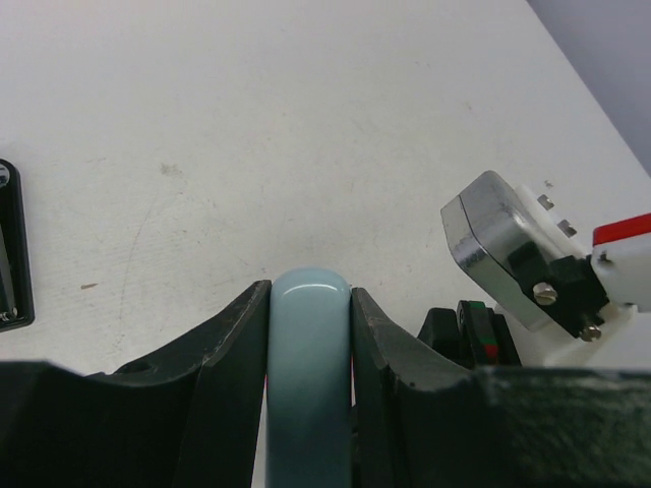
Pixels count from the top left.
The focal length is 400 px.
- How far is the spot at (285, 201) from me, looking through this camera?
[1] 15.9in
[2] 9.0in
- 1
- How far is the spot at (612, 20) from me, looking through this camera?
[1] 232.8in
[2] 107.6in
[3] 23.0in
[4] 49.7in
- 3
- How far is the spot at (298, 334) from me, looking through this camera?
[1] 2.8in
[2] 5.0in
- 2
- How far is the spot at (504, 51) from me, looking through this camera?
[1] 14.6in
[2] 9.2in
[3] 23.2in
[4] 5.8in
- 3
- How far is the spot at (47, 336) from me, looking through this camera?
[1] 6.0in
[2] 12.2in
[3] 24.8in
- 2
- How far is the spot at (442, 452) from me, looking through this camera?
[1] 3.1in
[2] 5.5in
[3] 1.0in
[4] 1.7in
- 4
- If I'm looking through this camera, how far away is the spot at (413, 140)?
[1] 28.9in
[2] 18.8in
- 2
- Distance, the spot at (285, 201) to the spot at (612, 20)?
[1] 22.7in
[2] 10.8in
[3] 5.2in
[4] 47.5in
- 1
